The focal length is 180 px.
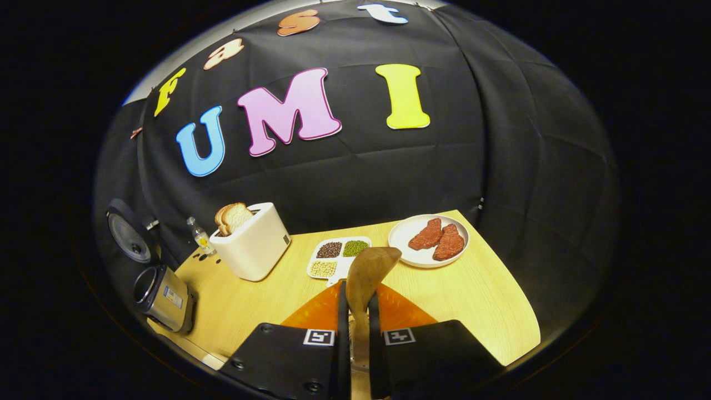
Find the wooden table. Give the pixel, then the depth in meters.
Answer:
[472, 300], 0.215 meters

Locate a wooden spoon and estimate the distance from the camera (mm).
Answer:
(371, 269), 106 mm

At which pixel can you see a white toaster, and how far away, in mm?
(253, 245), 369 mm

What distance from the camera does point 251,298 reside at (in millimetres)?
315

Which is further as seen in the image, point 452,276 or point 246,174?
point 246,174

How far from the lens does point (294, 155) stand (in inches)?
22.12

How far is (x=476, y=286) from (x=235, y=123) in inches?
34.63

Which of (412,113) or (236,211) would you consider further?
(412,113)

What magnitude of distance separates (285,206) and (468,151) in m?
0.762

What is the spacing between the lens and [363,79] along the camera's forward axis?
46.7 centimetres

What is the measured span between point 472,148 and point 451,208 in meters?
0.306

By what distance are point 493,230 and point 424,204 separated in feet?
1.254

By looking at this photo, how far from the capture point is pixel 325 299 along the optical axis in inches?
3.98

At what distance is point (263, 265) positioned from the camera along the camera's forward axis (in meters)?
0.385

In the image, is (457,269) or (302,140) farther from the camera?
(302,140)

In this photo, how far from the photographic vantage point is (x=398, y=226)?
1.497 feet

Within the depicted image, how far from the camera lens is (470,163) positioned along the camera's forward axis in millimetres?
609

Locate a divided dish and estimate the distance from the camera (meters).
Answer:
(339,259), 0.404 meters

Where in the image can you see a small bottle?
[199, 233]

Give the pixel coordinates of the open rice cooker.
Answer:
(164,297)

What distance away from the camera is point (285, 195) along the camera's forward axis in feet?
2.024

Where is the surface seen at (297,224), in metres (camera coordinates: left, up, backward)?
(0.233, -0.088, -0.668)

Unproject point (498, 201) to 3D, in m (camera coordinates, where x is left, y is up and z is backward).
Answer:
(-0.602, 0.017, -0.584)
